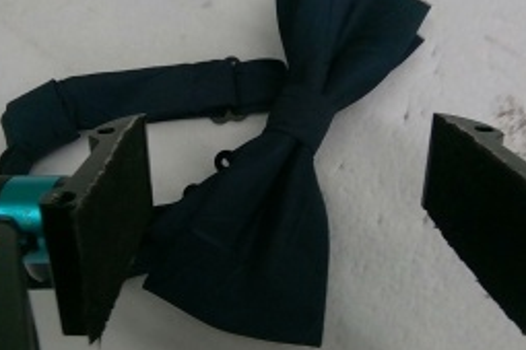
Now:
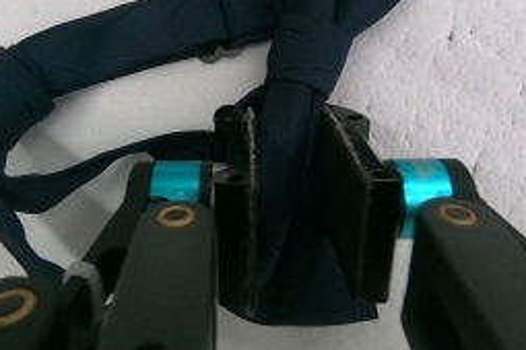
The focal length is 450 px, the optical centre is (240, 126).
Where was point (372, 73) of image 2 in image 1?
[345, 139]
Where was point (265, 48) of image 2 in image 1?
[264, 116]
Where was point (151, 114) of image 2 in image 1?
[162, 160]
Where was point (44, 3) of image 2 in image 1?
[78, 63]
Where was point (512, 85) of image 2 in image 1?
hidden
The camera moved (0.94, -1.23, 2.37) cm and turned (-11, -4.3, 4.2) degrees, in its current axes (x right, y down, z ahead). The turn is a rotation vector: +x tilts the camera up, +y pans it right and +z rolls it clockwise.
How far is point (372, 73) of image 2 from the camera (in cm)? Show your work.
Match in image 1: (345, 139)
Lens distortion: small
Without the rotation = (345, 139) rotated by (11, 4.3, -4.2) degrees = (381, 42)
Disparity in y = 42 - 73 = -31 px
Pixels from centre = 42 - 126 = -84 px
Depth = (focal length × move down - pixels from centre × move ahead) / disparity = (450 × (-1.23) - (-84) × 2.37) / (-31) = (-553.5 - (-199.08)) / (-31) = -354.42 / (-31) = 11.4 cm
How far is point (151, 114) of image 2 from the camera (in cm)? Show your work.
Match in image 1: (162, 160)
Lens distortion: small
Without the rotation = (162, 160) rotated by (11, 4.3, -4.2) degrees = (196, 78)
Disparity in x = 196 - 151 = 45 px
Pixels from centre = 196 - 240 = -44 px
Depth = (focal length × move right - pixels from centre × move ahead) / disparity = (450 × 0.94 - (-44) × 2.37) / 45 = (423 - (-104.28)) / 45 = 527.28 / 45 = 11.7 cm
